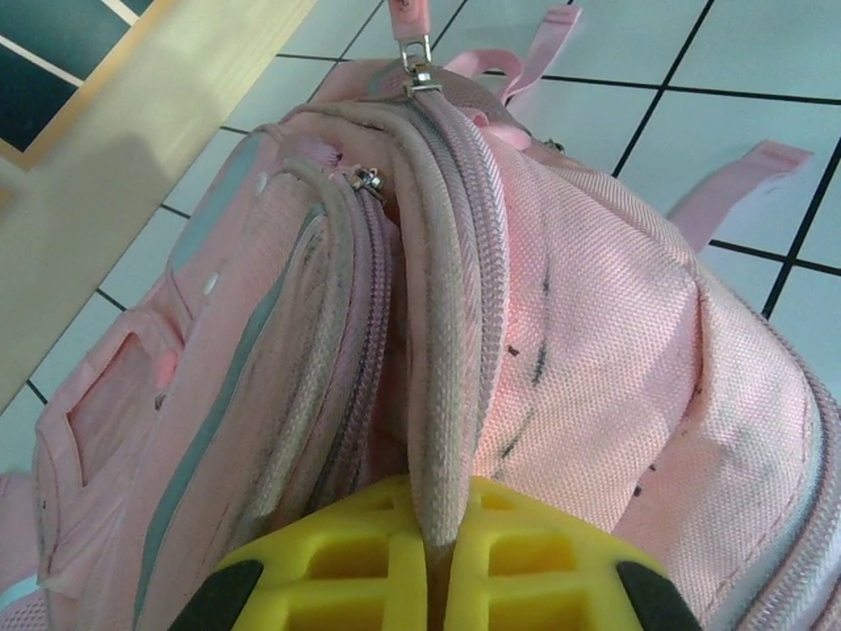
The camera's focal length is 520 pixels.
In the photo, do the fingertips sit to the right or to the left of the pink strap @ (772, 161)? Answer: Left
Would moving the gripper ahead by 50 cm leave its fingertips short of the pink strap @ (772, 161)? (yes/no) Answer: No
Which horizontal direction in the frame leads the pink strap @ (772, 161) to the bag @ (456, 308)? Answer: Left
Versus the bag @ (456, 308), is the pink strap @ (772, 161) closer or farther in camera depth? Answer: Farther
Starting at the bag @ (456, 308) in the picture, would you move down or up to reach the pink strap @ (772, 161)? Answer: Up
